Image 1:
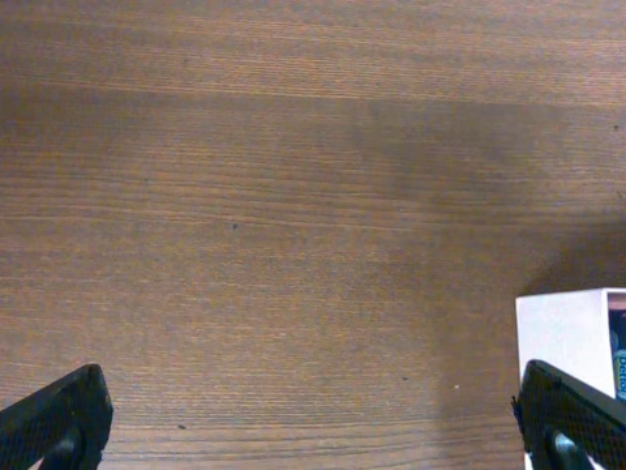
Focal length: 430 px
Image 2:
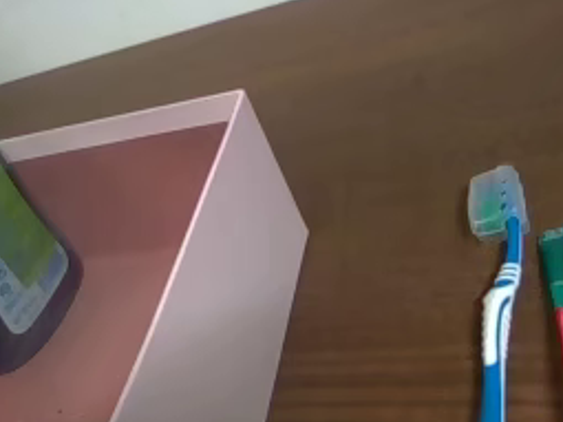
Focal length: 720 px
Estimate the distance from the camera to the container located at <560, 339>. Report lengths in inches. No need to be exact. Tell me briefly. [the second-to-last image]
About 10 inches from the camera.
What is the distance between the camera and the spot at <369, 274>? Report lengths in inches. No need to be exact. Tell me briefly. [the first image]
12 inches, roughly.
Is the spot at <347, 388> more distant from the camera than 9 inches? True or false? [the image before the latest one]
True.
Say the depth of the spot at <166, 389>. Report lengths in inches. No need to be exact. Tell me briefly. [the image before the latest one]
11 inches.
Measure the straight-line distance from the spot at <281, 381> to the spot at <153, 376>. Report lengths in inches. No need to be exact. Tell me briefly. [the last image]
Around 4 inches, point to point.
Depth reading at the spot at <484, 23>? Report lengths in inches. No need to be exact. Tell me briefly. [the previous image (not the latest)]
14 inches from the camera.
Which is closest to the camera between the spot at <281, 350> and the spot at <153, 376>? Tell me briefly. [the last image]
The spot at <153, 376>, it seems.
